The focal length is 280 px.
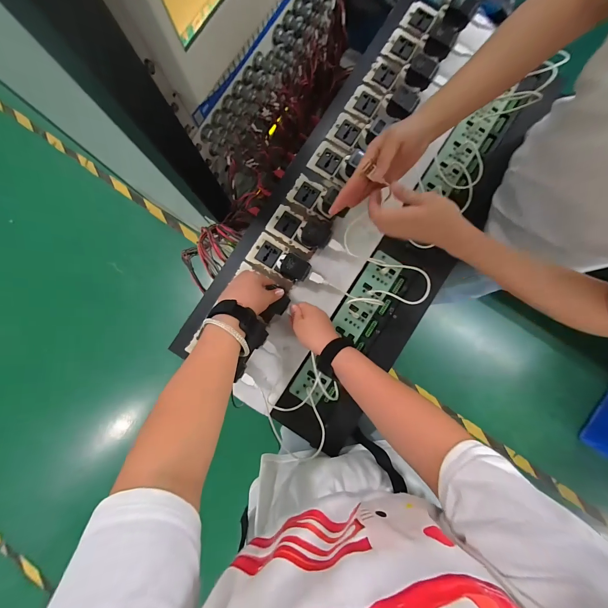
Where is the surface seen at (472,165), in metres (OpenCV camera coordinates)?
(0.332, -0.274, 0.550)

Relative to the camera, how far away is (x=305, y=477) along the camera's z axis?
0.420m

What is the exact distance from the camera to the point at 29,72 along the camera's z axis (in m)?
0.845

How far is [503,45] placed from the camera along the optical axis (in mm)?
325

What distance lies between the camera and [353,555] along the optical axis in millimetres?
212

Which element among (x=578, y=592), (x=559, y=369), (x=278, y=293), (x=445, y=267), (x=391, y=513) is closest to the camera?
(x=578, y=592)

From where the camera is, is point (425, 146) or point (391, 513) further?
point (425, 146)

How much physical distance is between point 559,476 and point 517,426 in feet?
0.826

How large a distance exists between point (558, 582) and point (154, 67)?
633mm

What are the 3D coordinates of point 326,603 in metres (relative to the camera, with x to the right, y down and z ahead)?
(0.014, 0.193, 0.179)

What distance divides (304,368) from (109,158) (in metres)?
1.190

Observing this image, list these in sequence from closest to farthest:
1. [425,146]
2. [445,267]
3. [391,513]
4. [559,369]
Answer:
[391,513]
[425,146]
[445,267]
[559,369]

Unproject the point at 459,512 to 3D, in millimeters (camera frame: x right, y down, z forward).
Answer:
(142, 191, 254)

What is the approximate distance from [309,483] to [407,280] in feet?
1.270

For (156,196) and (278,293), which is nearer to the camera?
(278,293)

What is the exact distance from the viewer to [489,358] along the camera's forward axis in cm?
135.2

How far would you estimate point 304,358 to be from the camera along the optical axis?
53.0 cm

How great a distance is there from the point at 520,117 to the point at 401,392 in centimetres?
59.2

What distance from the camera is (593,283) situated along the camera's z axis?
323 millimetres

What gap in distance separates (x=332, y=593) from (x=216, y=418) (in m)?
0.180

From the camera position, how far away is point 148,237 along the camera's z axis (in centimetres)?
163.0

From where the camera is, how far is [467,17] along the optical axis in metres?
0.514

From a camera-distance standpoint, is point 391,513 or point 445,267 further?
point 445,267
